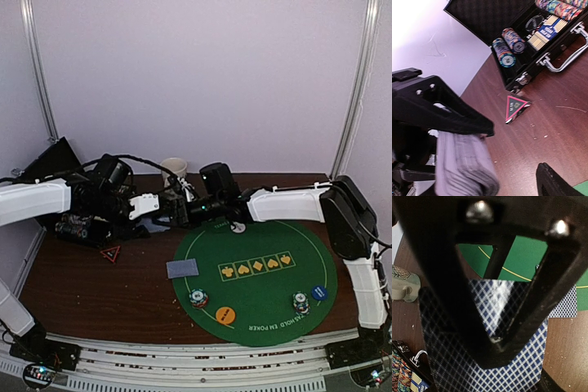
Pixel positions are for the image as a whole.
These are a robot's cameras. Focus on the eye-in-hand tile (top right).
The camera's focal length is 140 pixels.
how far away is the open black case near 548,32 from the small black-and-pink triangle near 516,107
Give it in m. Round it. 0.17 m.
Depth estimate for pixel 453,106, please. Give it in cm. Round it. 12 cm.
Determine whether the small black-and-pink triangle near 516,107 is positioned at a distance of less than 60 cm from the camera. Yes.
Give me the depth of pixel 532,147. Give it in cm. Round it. 23 cm.
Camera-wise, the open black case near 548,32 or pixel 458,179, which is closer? Pixel 458,179.
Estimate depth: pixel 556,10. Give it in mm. 247 mm.
